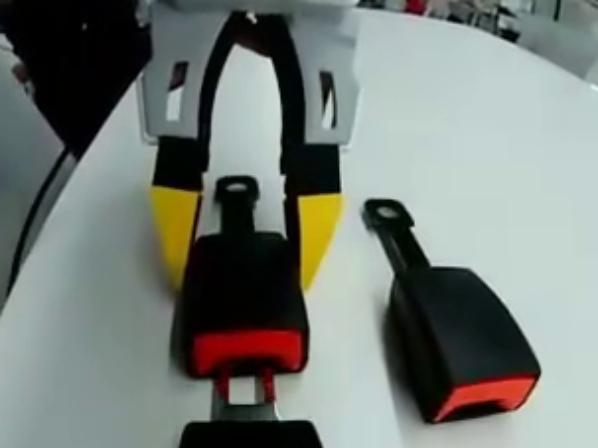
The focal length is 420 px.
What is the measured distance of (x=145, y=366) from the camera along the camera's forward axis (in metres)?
0.164

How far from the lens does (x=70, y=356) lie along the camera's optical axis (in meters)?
0.162

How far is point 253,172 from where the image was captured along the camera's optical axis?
1.000 feet

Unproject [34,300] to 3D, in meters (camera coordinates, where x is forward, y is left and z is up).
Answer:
(0.187, 0.139, -0.036)

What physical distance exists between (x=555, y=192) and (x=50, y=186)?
0.431m

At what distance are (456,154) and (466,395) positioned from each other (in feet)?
0.896

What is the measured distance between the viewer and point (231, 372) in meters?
0.156

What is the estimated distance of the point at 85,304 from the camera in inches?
7.44

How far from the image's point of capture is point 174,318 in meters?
0.187

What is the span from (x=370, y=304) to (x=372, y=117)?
0.266 m

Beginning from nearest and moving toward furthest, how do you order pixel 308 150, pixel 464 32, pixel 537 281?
pixel 308 150
pixel 537 281
pixel 464 32

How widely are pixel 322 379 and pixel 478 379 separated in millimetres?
65

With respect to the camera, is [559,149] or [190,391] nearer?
[190,391]

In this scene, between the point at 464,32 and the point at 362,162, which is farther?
the point at 464,32

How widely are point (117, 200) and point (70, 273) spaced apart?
7.5cm

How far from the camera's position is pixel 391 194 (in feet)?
0.968

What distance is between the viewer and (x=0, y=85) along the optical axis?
253 millimetres

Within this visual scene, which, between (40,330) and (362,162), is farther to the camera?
(362,162)

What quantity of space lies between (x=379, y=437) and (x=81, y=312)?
0.151 m

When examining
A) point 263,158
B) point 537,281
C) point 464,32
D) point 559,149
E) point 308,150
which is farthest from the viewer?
point 464,32

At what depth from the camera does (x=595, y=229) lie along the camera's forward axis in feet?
0.987

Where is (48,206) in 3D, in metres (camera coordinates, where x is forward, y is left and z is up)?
(0.266, 0.179, 0.020)

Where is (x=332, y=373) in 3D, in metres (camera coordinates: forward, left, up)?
(0.170, -0.015, -0.063)
